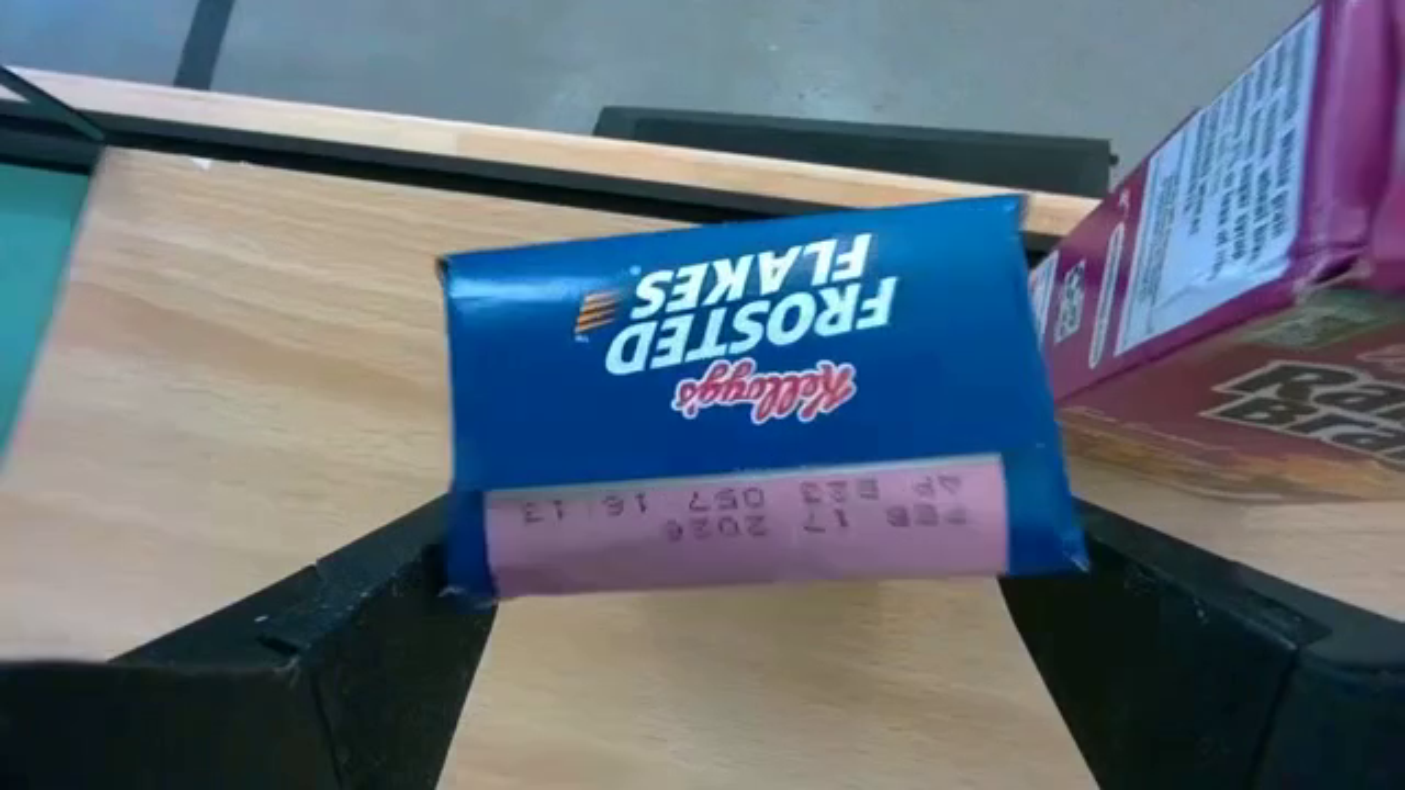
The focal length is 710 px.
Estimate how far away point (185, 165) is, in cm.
23.6
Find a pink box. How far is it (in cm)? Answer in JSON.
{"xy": [1252, 242], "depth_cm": 8.8}
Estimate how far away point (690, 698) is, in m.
0.194
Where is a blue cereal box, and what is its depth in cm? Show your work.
Location: (736, 376)
Endpoints: (454, 412), (1043, 383)
Apparent size = √((1043 − 454)² + (412 − 383)²) = 590 px
Physical size ≈ 6.2 cm
Distance = focal length × physical size ÷ apparent size = 710 × 6.2 ÷ 590 = 7.5 cm
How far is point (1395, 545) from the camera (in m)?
0.183
